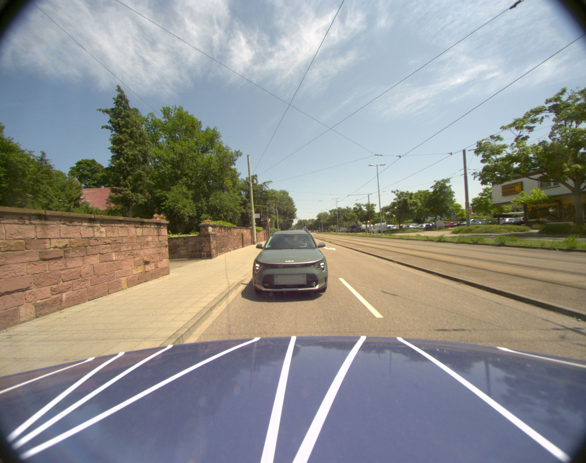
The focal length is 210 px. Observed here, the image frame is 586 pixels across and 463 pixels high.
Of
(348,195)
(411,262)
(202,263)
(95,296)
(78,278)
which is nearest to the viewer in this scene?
(78,278)

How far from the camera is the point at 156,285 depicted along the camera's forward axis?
6519 mm

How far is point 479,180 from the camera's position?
2070 centimetres

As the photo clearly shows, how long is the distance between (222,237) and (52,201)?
16737 millimetres

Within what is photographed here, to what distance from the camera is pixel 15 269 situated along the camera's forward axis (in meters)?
3.42

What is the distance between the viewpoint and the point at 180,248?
40.5 feet

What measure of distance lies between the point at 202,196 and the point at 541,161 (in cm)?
3396

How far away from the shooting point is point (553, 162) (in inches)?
643

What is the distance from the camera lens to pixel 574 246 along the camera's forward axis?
8.28 meters

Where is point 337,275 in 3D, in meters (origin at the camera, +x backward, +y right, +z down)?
(-7.61, 1.60, 1.52)

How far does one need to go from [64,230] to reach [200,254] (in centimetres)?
831

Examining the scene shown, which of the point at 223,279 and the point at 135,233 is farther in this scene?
the point at 223,279

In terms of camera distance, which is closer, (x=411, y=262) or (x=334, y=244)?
(x=411, y=262)

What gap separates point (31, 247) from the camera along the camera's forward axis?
12.0 ft

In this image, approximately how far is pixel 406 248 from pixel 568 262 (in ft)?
23.4

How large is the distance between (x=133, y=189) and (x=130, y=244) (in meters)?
9.91

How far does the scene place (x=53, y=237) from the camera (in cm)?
400

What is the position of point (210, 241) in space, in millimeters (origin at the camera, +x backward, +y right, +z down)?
(-11974, -4870, 452)

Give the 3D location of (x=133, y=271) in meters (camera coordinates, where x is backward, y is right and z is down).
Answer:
(-5.93, -4.63, 1.07)

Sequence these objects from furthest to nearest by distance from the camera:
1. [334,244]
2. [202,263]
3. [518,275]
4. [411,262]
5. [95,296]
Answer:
[334,244] → [202,263] → [411,262] → [518,275] → [95,296]

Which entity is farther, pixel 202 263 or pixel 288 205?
pixel 288 205

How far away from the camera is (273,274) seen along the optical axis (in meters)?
4.37

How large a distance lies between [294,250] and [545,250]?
11.4 meters
